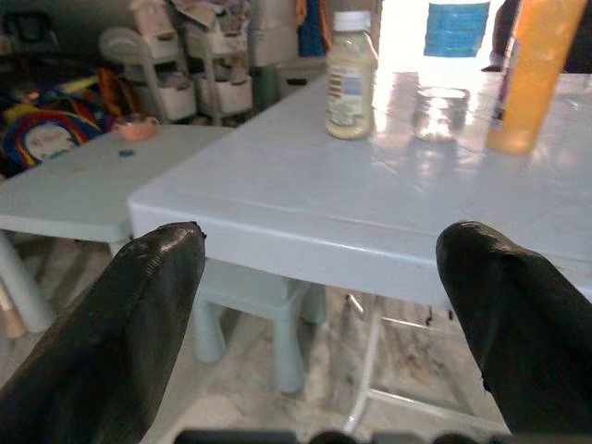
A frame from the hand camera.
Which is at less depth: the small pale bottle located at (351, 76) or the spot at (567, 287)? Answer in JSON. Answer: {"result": "spot at (567, 287)"}
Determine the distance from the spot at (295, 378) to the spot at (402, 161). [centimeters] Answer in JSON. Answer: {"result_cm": 73.1}
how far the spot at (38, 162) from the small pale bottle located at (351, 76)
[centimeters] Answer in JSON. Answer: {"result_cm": 139.2}
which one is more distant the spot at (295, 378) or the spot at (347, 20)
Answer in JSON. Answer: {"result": "spot at (295, 378)"}
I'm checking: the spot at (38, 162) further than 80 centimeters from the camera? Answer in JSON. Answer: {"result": true}
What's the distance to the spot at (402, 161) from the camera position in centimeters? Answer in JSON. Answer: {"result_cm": 40.5}
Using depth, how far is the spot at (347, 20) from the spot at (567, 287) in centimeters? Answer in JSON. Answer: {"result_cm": 39.6}
